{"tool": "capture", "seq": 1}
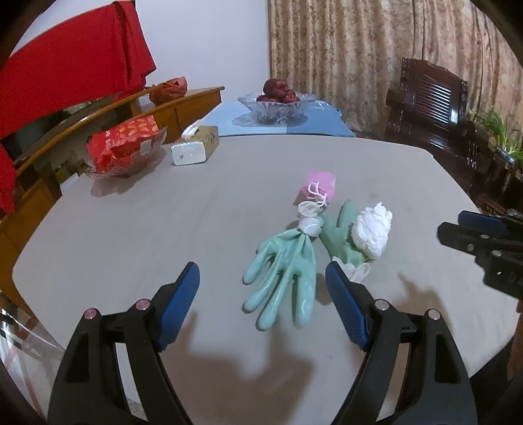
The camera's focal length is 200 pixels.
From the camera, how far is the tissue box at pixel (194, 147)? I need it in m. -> About 0.41 m
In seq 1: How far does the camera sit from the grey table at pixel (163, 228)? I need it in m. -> About 0.29 m
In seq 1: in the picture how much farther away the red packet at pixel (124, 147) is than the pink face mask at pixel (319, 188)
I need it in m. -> About 0.05 m
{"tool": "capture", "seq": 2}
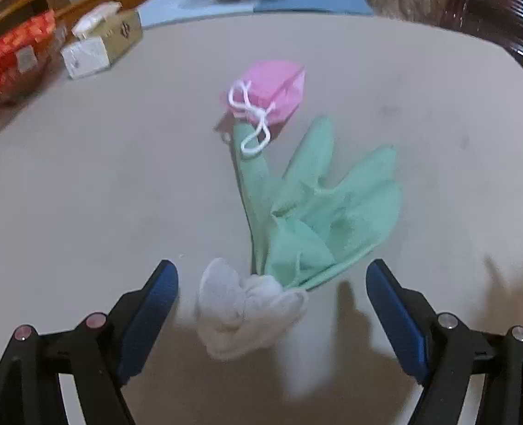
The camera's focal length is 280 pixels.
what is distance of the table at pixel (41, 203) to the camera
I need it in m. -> About 0.19 m
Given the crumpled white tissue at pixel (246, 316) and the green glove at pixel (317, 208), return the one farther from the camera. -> The green glove
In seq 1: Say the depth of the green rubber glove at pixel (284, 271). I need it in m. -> About 0.21 m
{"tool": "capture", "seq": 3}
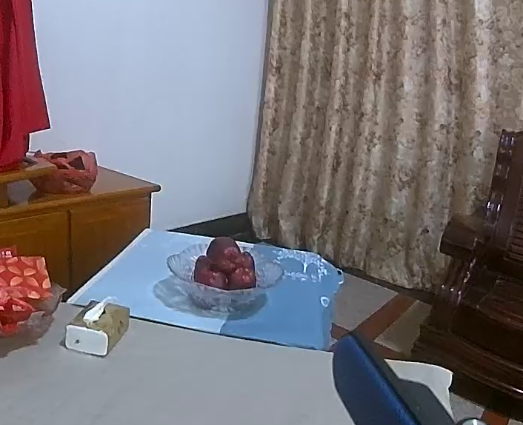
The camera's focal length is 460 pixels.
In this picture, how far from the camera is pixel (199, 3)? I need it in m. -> About 2.34 m
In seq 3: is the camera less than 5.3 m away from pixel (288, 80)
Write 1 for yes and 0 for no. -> 1
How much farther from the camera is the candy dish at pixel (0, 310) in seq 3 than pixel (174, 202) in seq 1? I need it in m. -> 0.37 m
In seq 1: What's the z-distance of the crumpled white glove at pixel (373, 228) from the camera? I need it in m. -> About 0.20 m
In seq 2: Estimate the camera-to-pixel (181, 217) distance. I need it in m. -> About 0.17 m
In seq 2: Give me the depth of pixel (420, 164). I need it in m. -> About 0.17 m
